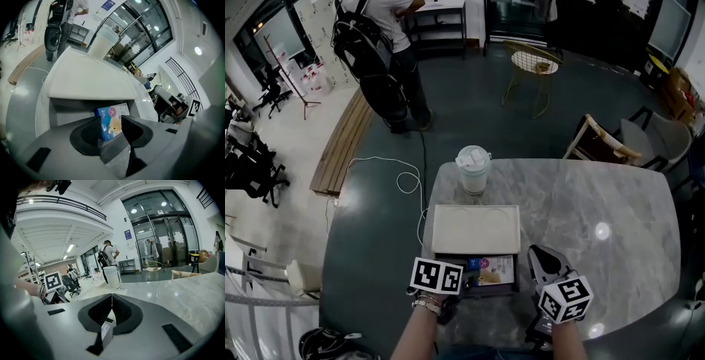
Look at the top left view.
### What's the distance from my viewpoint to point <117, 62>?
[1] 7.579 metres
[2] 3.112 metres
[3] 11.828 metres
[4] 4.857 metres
2

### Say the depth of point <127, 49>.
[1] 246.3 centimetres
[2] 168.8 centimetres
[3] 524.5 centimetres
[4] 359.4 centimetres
1

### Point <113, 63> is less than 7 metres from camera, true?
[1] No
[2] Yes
2

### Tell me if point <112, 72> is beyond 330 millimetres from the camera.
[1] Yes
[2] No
2

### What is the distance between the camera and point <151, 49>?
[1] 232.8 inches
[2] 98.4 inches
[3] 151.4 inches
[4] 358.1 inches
2

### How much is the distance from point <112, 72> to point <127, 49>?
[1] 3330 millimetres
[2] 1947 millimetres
1

